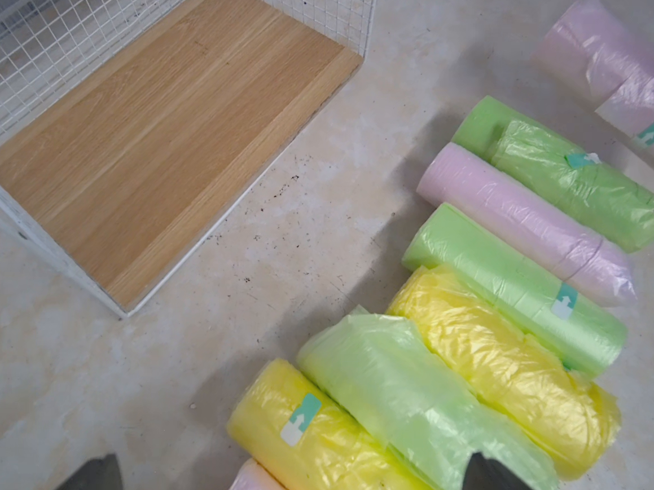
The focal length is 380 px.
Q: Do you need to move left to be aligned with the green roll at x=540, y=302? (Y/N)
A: N
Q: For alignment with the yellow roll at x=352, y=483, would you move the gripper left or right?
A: The yellow roll at x=352, y=483? right.
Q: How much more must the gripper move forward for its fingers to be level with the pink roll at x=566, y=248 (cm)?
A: 15.4 centimeters more.
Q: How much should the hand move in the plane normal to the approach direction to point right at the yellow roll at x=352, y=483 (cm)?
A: Shift 3.5 centimeters right and 9.2 centimeters down.
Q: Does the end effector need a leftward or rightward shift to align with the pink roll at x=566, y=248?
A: Right, judging by the image.
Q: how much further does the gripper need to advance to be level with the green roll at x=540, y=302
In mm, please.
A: The green roll at x=540, y=302 is 126 millimeters ahead.
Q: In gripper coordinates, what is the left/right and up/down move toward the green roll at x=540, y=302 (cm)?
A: Shift 15.3 centimeters right and 3.5 centimeters down.
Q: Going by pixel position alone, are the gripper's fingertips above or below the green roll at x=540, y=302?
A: In the picture, the gripper's fingertips are below the green roll at x=540, y=302.
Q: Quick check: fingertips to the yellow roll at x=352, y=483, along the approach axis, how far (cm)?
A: Roughly 5.9 centimeters ahead of the tips.
